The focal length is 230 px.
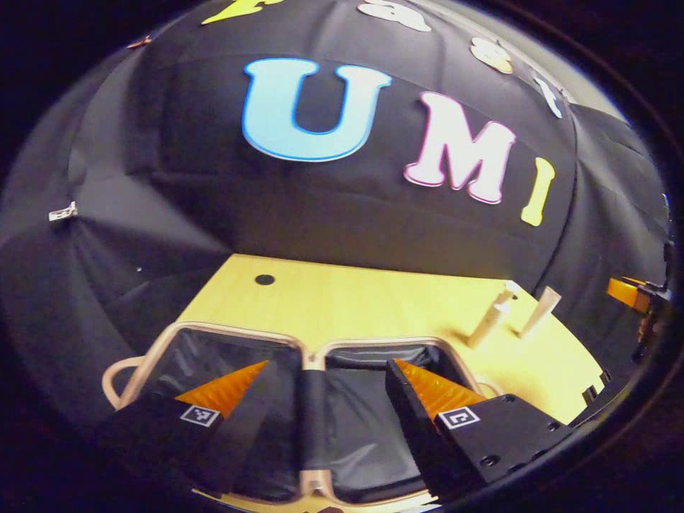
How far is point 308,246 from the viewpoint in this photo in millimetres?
659

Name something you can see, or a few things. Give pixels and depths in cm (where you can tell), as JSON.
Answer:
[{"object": "pink-rimmed suitcase", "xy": [313, 349]}, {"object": "white pump bottle", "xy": [492, 320], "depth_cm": 38.8}, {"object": "white squeeze tube", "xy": [541, 308]}, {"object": "pale wooden table", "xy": [370, 303], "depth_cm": 57.4}]

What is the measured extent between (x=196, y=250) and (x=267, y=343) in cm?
46.8

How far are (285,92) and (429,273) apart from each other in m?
0.732

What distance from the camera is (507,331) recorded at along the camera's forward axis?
48.6 centimetres

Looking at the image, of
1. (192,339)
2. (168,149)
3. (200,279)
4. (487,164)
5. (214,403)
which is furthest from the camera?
(200,279)

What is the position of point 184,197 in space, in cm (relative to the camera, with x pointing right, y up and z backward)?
(-42.0, 18.4, -49.2)

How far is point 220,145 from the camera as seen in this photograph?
418 mm

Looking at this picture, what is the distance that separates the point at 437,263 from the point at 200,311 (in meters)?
0.692

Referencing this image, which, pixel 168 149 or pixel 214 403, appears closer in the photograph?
pixel 214 403

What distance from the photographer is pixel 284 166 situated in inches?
18.79

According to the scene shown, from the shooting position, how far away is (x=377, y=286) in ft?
2.143

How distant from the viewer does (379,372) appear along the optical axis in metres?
0.327

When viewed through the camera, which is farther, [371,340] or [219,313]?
[219,313]

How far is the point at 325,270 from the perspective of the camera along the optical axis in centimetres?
69.8

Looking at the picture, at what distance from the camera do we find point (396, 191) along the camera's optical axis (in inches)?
21.42

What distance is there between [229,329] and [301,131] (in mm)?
455

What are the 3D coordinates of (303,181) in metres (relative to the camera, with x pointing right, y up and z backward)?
(-0.089, 0.200, -0.510)
